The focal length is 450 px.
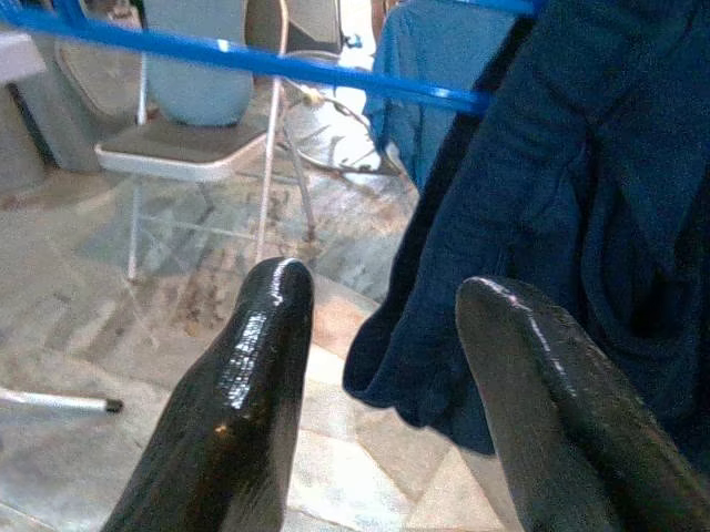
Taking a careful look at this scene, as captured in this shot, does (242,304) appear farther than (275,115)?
No

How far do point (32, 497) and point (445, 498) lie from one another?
73.0 centimetres

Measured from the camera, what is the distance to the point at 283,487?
0.073 m

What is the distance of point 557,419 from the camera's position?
6.2 cm

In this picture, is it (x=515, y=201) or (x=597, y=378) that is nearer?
(x=597, y=378)

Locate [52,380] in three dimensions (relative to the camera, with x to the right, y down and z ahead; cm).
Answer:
(-66.6, 25.3, 97.9)

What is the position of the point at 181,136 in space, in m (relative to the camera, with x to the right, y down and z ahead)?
(-0.408, -0.294, 1.038)

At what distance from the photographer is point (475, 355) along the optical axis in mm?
96

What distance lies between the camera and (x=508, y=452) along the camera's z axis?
79 mm

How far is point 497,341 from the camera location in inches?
3.31

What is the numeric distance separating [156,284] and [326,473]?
69.5 centimetres

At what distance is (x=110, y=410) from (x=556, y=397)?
1.037 meters

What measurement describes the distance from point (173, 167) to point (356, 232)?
0.592m

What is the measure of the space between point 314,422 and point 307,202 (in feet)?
2.206

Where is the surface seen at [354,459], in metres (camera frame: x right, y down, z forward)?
(-0.009, 0.363, 0.842)

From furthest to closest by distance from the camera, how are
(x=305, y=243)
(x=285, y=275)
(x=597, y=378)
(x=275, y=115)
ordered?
1. (x=305, y=243)
2. (x=275, y=115)
3. (x=285, y=275)
4. (x=597, y=378)

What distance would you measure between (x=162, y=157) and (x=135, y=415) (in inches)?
21.00

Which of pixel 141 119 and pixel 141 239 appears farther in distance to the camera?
pixel 141 239

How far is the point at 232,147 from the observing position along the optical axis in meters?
0.990

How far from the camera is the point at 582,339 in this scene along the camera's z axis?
0.071 meters

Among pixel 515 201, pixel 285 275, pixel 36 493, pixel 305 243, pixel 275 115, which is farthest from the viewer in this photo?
pixel 305 243

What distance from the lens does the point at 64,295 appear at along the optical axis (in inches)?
46.40

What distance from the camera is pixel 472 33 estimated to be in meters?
0.717
